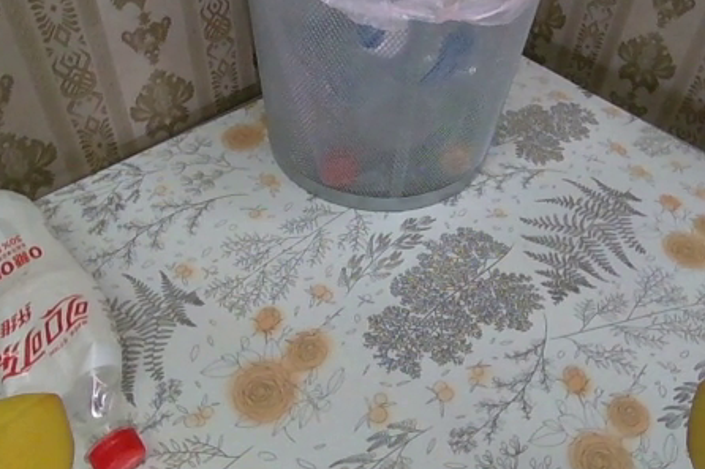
The straight-line distance between the gripper tips and the lined bin at 397,152 is 399 mm.
